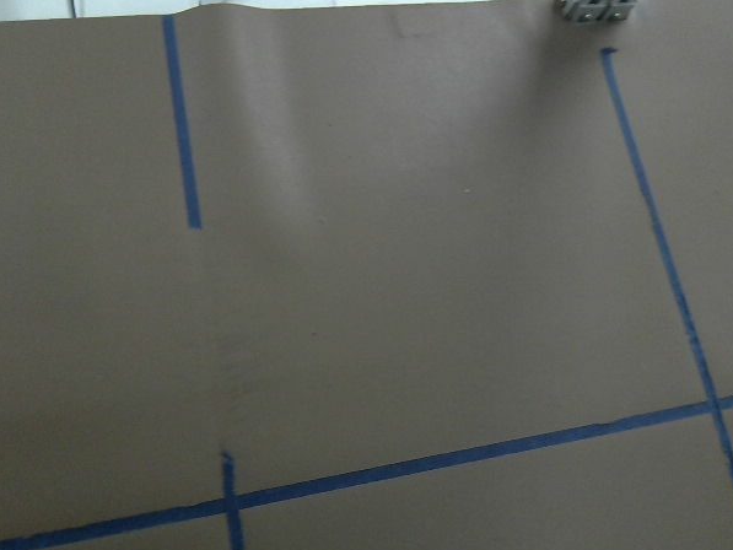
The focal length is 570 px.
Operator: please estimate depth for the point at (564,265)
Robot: Approx. 488 millimeters.
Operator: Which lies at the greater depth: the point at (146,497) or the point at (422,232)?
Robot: The point at (422,232).
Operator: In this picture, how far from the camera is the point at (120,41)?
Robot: Approx. 472 millimeters.
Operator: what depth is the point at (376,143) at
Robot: Approx. 488 millimeters.
